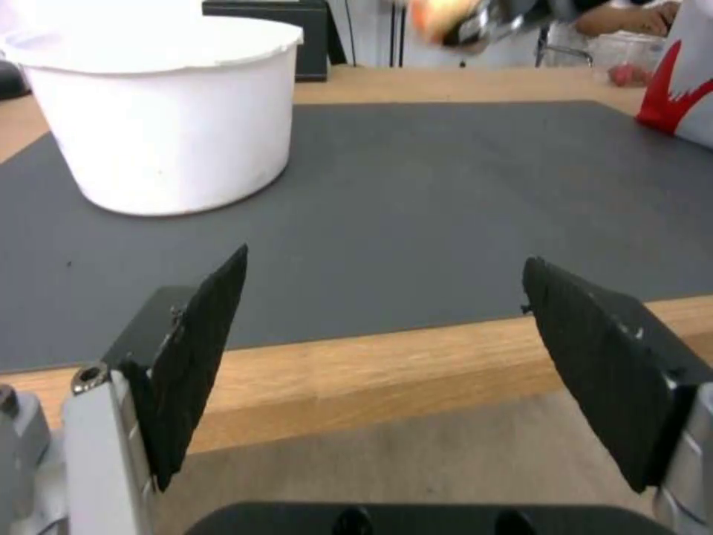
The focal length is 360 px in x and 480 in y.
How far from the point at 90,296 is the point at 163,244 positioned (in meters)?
0.052

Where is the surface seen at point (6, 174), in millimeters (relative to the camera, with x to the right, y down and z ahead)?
(-316, -63, 322)

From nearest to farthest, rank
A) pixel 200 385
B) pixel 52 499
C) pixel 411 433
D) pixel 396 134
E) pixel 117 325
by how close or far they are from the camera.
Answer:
pixel 52 499
pixel 200 385
pixel 117 325
pixel 396 134
pixel 411 433

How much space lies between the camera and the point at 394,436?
102.7 centimetres

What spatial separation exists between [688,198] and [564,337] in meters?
0.345

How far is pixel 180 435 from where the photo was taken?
8.7 centimetres

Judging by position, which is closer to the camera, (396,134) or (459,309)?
(459,309)

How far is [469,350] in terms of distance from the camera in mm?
196

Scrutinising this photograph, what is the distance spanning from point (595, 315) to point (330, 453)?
968mm

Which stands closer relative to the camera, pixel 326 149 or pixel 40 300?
pixel 40 300

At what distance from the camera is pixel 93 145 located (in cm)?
24.9

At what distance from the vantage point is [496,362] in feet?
0.631

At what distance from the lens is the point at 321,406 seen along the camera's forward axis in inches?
7.00

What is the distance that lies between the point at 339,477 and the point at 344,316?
2.663 feet

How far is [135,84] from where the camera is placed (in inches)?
8.89

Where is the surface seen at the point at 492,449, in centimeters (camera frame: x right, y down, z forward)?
(37.2, 37.5, 100.1)

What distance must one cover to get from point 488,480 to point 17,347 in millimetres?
988

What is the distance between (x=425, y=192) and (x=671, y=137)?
0.380m

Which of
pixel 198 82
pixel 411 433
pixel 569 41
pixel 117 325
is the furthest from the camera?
pixel 569 41

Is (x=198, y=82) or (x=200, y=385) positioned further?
(x=198, y=82)

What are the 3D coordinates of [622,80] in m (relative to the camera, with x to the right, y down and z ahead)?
(0.521, -0.278, 0.711)

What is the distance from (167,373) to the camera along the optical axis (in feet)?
0.268

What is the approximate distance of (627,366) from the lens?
8.0 centimetres
